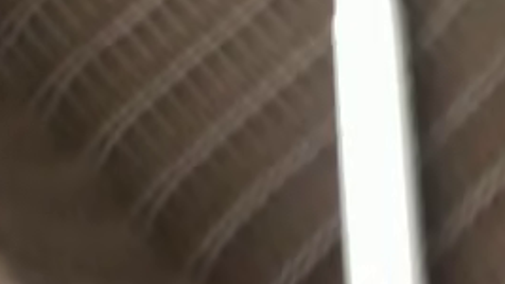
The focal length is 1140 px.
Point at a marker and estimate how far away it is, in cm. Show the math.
Position in the image: (377, 148)
Endpoints: (341, 189), (415, 184)
Apparent size = √((415 - 341)² + (189 - 184)²) = 74 px
Physical size ≈ 1.8 cm
Depth = focal length · physical size / apparent size = 1140 · 1.8 / 74 = 27.7 cm
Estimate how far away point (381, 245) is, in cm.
26.6
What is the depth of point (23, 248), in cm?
21.1
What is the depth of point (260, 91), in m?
0.299
